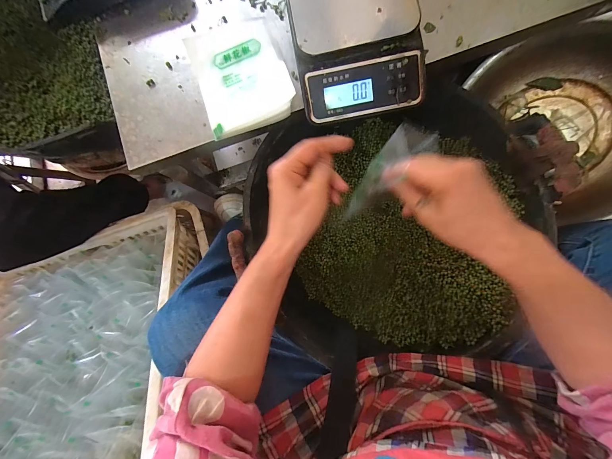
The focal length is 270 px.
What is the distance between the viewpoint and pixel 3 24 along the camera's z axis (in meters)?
0.569

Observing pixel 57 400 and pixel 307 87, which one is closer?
pixel 307 87

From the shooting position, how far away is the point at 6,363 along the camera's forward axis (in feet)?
1.632

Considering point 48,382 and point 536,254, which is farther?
point 48,382

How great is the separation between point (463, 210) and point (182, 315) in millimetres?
323

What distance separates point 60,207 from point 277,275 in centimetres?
57.2

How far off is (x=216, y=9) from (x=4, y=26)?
536 mm

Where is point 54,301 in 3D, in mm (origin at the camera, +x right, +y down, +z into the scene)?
(-497, 142, 542)

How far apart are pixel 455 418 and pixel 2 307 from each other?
85.9cm

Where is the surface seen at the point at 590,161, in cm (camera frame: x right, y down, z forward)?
(53.6, -12.8, 51.8)

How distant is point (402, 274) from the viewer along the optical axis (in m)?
0.489

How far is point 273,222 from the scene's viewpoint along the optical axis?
0.279m

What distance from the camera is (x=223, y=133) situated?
359 mm

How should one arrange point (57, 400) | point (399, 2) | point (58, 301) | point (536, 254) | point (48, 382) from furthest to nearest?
point (58, 301) → point (48, 382) → point (57, 400) → point (399, 2) → point (536, 254)

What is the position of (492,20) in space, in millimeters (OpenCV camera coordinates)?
(246, -276, 363)

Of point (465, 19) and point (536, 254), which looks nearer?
point (536, 254)

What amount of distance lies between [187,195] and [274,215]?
2.016 feet

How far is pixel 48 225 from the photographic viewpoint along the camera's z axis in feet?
1.864

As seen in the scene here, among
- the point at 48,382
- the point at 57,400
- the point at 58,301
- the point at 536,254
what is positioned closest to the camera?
the point at 536,254

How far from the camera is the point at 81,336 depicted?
0.484m

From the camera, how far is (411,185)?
275mm

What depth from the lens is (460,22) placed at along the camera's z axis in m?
0.364

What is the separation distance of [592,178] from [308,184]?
0.577 meters
